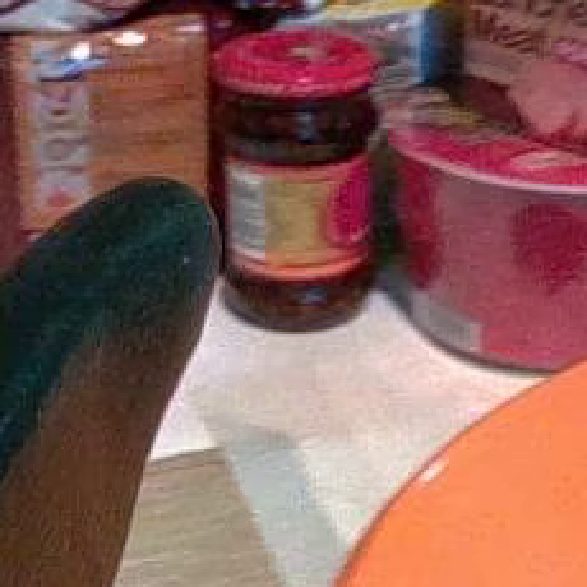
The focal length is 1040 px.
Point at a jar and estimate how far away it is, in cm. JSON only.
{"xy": [294, 118], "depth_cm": 37.2}
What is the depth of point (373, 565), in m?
0.208
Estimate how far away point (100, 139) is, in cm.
38.8
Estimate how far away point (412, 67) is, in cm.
42.4
